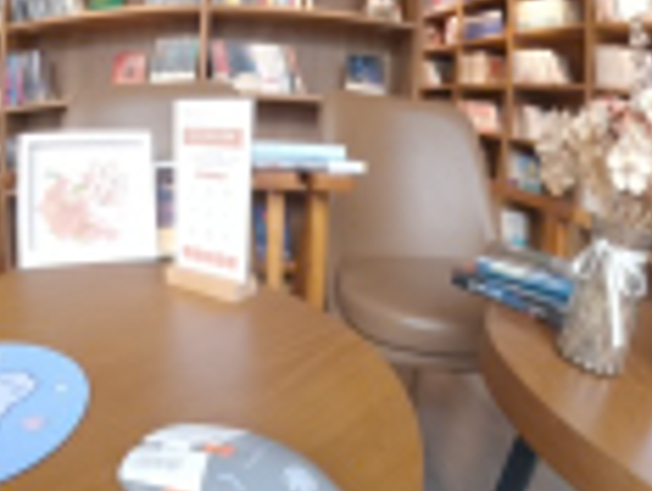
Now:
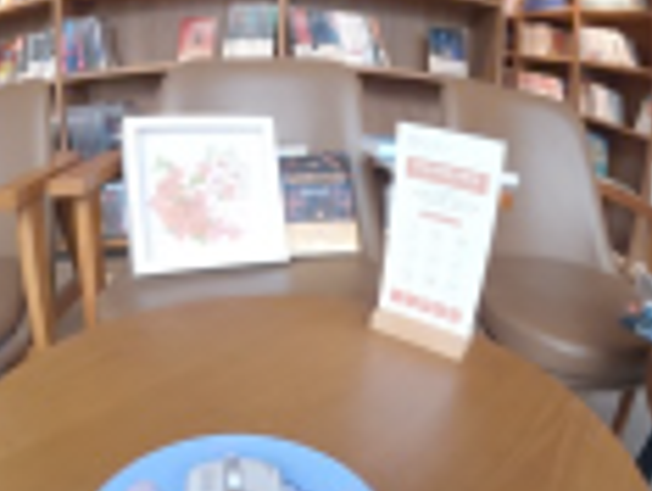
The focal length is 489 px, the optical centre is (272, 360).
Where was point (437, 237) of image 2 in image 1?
[210, 192]
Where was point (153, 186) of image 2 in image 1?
[41, 193]
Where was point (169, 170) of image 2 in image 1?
[57, 179]
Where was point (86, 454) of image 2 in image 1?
out of view
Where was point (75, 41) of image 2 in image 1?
[17, 75]
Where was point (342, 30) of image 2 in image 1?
[259, 60]
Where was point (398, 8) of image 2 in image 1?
[319, 38]
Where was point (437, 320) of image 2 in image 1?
[218, 269]
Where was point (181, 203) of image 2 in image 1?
[64, 208]
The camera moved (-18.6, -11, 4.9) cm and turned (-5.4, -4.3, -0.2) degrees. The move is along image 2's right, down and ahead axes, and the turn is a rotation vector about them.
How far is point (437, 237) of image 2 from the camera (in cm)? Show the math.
Match in image 1: (210, 192)
Lens distortion: too large to triangulate
Estimated depth ≈ 43.7 cm
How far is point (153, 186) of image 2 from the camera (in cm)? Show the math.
Match in image 1: (41, 193)
Lens distortion: too large to triangulate
Estimated depth ≈ 81.3 cm
